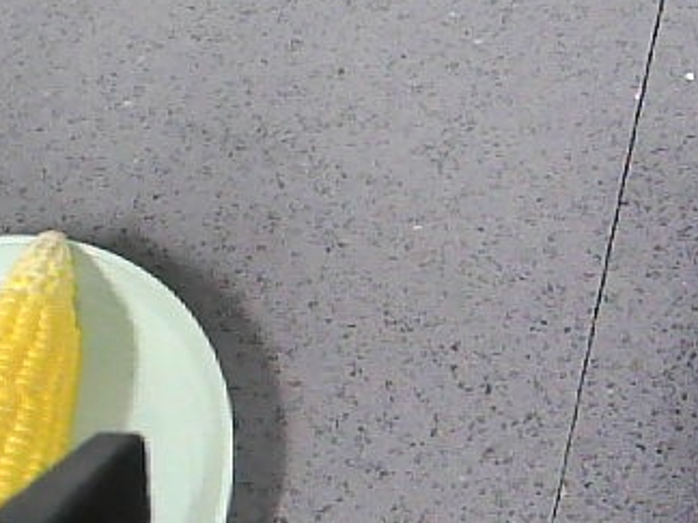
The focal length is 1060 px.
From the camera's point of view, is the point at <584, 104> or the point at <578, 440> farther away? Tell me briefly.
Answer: Looks like the point at <584, 104>.
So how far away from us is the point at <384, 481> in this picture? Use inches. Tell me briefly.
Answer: Its depth is about 14.8 inches.
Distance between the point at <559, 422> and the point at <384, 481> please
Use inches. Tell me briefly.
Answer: About 2.6 inches.
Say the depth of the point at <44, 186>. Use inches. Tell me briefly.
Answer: It's roughly 18.5 inches from the lens.
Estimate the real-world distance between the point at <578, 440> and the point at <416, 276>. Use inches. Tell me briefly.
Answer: About 3.6 inches, straight-line.
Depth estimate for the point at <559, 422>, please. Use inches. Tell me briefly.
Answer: 14.8 inches.
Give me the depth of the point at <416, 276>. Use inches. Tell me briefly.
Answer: Somewhere near 16.4 inches.
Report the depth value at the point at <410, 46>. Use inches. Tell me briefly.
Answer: It's 18.7 inches away.
